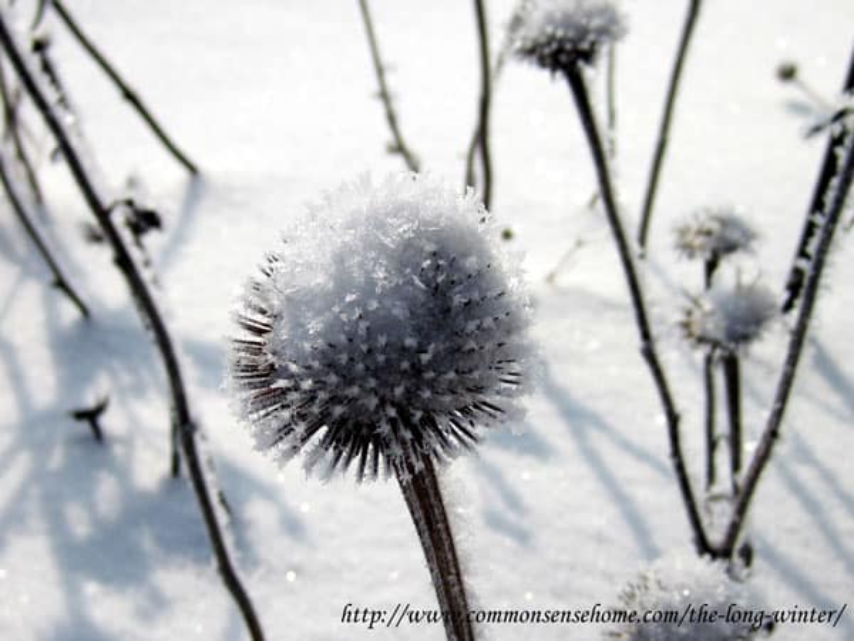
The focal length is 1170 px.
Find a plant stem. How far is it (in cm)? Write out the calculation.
Position in the image: (639, 306)
Endpoints: (575, 67), (703, 550)
Size in the image = √((703 − 575)² + (550 − 67)²) = 500 px
True size ≈ 13.0 cm
Distance = focal length × true size / size in the image = 1170 × 13.0 / 500 = 30.4 cm
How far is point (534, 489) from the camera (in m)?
0.36
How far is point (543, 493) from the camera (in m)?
0.36
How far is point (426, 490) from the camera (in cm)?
21.2
